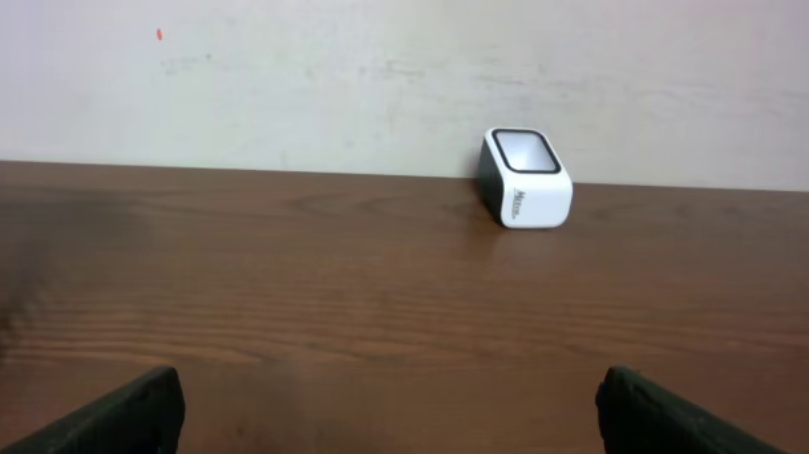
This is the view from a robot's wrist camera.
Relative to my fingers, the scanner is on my right.
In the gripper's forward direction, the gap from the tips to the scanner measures 39.4 centimeters.
